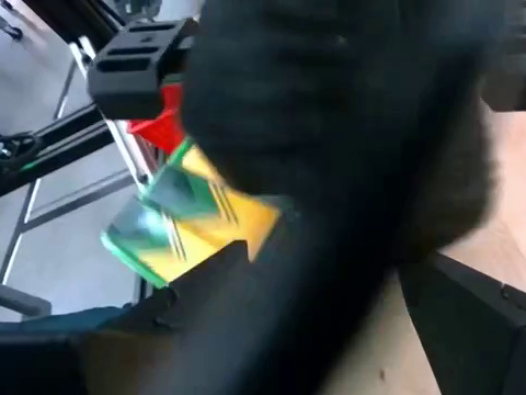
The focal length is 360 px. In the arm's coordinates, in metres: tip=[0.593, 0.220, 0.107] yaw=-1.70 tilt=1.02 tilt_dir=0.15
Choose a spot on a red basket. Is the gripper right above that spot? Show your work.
Red basket: at (160, 131)
Where the gripper would land: (399, 337)
Error right in the image ≈ -0.166 m
Error up in the image ≈ 0.173 m
Image right, in the arm's axes = (cos(yaw), sin(yaw)) = (cos(-1.70), sin(-1.70)) = (-0.129, -0.992)
Image up, in the arm's axes = (-sin(yaw), cos(yaw)) = (0.992, -0.129)
Move = error right * image right + error up * image up = -0.166 * (-0.129, -0.992) + 0.173 * (0.992, -0.129) = (0.193, 0.142) m
Target = tip + move = (0.593, 0.220) + (0.193, 0.142) = (0.786, 0.362) m
Length of the move = sqrt(0.193^2 + 0.142^2) = 0.240 m
Lined up (within 0.02 m)? 0.240 >= 0.02, so no
